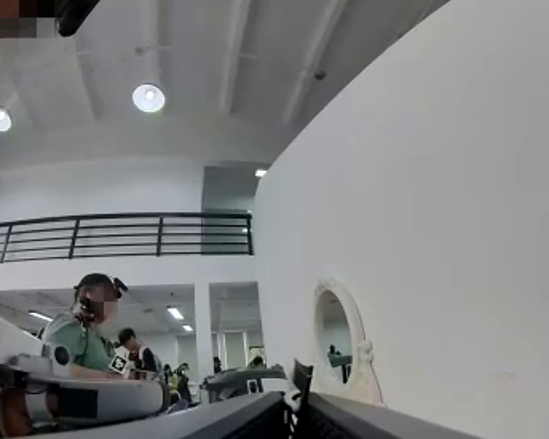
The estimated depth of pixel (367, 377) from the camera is 0.87 m.
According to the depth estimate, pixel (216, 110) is 5.38 m from the camera.
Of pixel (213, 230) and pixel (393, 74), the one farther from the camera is pixel (213, 230).
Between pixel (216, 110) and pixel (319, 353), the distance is 5.43 m.
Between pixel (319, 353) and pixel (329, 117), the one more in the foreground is pixel (319, 353).
